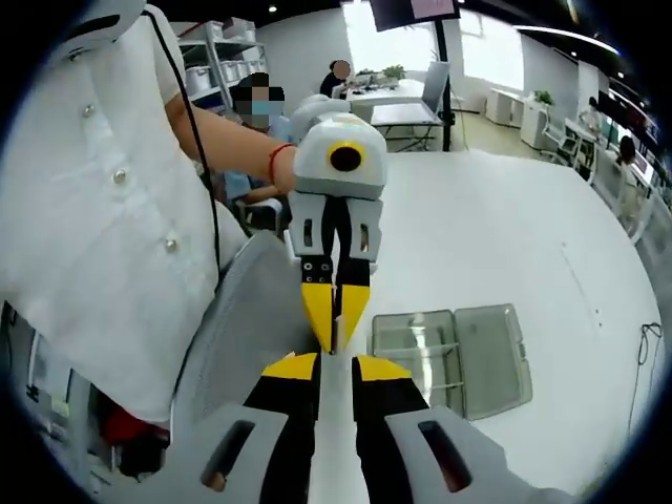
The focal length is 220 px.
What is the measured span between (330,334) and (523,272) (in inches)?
16.12

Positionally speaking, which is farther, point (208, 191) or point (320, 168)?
point (208, 191)

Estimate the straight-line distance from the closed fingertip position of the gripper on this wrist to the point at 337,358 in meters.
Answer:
0.200

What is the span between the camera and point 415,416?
0.055 metres

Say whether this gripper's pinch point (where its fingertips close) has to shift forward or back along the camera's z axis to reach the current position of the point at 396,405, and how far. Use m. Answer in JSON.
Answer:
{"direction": "back", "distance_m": 0.062}

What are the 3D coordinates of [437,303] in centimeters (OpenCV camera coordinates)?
(16.4, 7.7, 33.1)

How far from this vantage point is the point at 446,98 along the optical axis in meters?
0.652

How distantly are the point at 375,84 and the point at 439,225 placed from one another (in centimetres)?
277.4

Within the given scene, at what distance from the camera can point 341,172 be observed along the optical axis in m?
0.158

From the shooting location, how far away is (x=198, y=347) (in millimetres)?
201

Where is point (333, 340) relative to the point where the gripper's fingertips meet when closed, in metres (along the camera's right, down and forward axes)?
(-0.007, 0.000, 0.031)

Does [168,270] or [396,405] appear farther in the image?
[168,270]

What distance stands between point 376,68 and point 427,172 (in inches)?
161.82

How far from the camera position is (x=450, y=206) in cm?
48.0

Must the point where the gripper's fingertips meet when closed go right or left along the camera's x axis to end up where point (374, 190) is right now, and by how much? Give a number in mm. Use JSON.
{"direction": "right", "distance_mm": 27}

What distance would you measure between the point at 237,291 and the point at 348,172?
0.671 ft

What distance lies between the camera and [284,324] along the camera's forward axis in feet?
1.039

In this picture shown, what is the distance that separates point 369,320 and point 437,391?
15.4 cm

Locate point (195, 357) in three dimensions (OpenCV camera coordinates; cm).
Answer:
(-15.8, 11.3, 19.3)

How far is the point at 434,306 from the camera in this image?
1.084 ft

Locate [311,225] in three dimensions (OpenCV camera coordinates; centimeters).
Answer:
(-2.0, -2.5, 17.3)

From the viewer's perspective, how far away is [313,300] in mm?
155

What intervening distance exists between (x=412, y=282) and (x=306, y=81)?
4.312 m

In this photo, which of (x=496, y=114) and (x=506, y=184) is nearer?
(x=506, y=184)

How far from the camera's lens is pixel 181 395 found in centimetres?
15.7

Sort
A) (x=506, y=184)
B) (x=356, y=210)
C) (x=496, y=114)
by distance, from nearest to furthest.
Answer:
1. (x=356, y=210)
2. (x=506, y=184)
3. (x=496, y=114)

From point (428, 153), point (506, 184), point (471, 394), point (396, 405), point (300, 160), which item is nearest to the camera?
point (396, 405)
